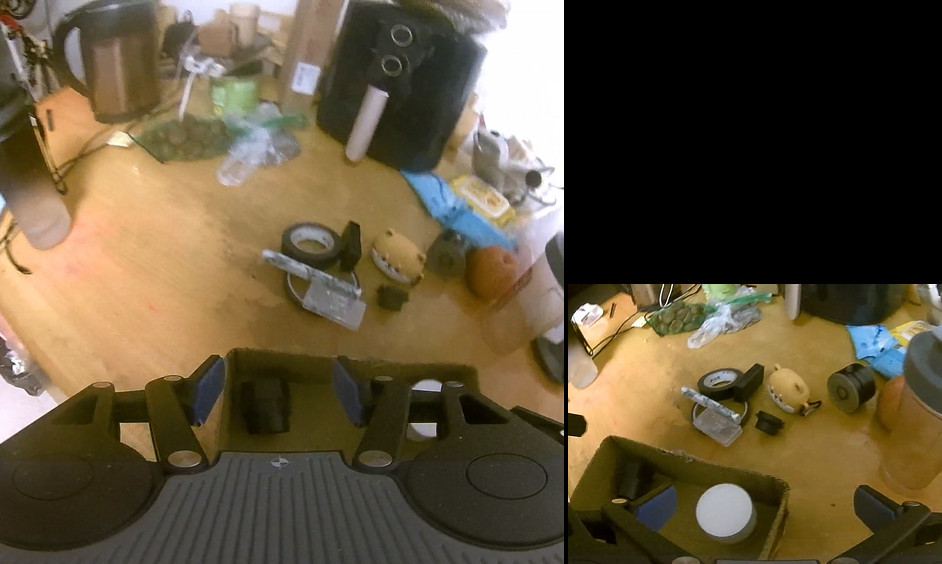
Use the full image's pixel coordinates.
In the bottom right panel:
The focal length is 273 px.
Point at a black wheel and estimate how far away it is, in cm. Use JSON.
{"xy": [850, 387], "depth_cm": 33.9}
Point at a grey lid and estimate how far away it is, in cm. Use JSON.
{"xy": [940, 405], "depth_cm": 16.7}
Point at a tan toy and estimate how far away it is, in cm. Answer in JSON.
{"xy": [790, 389], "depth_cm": 34.9}
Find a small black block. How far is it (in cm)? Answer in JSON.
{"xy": [750, 382], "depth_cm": 38.7}
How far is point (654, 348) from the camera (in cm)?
55.4
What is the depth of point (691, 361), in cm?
49.8
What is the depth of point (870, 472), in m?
0.31
